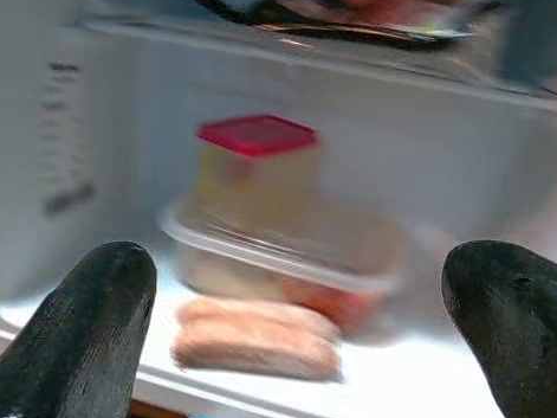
Seen from the camera, pixel (550, 283) lies at a depth of 7 centimeters.
Seen from the camera, pixel (224, 316) lies at a depth of 31 centimeters.
Seen from the camera, pixel (350, 262) lies at a depth of 34 centimeters.
Seen from the camera, pixel (71, 244) lies at a depth of 38 centimeters.
Seen from the camera, pixel (477, 322) lies at a depth of 9 centimeters.
